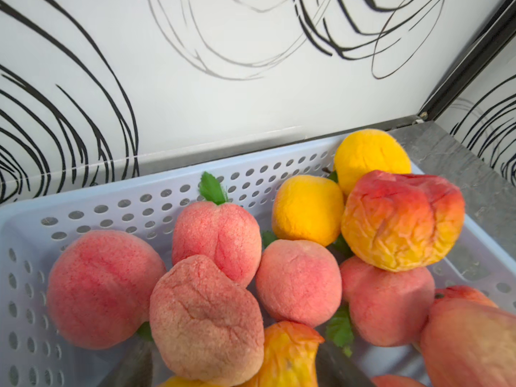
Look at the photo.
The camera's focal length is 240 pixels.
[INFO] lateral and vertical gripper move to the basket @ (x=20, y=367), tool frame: left by 98 mm; down by 21 mm
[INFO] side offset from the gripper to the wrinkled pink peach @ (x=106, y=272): left by 73 mm
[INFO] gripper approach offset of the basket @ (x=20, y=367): 7 mm
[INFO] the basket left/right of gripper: left
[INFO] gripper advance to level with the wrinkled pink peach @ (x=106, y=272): 48 mm
